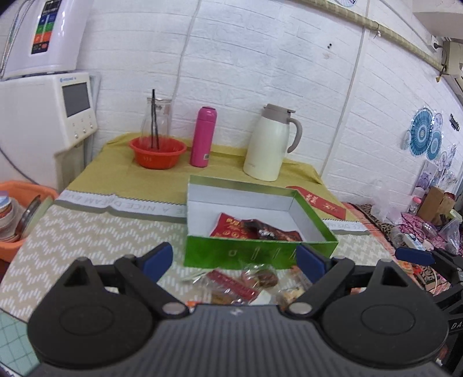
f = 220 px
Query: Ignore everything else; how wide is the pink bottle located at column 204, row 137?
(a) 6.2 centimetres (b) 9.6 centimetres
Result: (a) 6.2 centimetres
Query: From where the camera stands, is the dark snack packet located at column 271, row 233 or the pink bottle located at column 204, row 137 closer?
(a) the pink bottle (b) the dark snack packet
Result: (b) the dark snack packet
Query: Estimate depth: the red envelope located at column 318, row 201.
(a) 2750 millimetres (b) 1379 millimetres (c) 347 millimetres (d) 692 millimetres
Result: (d) 692 millimetres
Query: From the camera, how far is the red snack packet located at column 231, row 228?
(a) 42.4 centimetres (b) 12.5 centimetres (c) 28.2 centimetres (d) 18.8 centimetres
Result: (a) 42.4 centimetres
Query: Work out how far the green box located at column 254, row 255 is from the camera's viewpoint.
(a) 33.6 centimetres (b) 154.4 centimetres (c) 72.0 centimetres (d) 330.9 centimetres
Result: (a) 33.6 centimetres
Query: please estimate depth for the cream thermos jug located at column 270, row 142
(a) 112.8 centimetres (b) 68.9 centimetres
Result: (b) 68.9 centimetres
